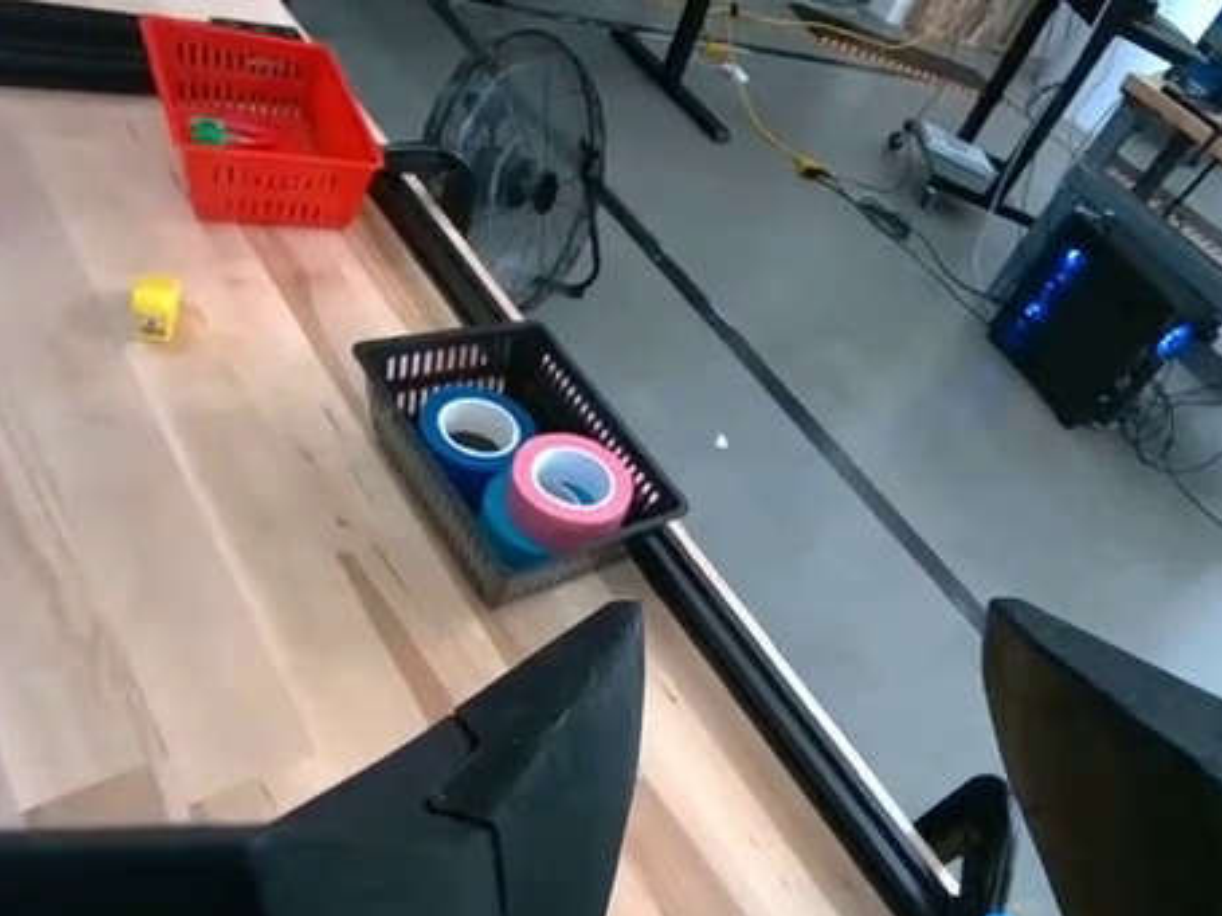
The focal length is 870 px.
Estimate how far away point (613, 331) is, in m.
2.126
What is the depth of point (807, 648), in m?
1.676
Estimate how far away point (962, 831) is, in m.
0.429
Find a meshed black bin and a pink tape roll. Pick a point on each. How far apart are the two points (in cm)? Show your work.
Meshed black bin: pixel (508, 361), depth ≈ 50.6 cm
Pink tape roll: pixel (570, 495), depth ≈ 45.0 cm
Gap across the image ≈ 9.1 cm
Depth gap = 50.6 − 45.0 = 5.6 cm
Straight-line distance = √(gap across the image² + depth gap²) = √(9.1² + 5.6²) = 10.7 cm
